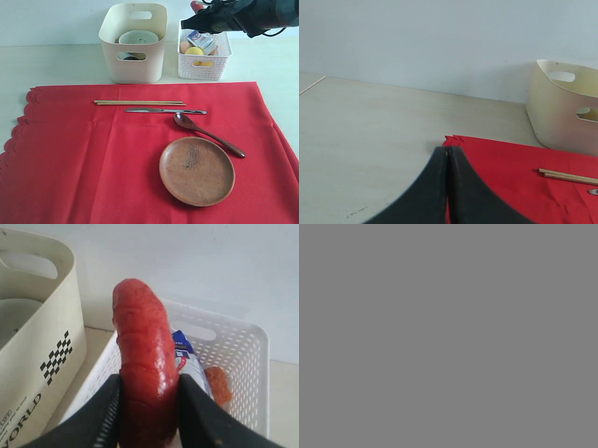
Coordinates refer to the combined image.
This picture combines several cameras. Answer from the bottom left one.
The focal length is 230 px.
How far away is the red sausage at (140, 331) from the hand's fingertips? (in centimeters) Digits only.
3.8
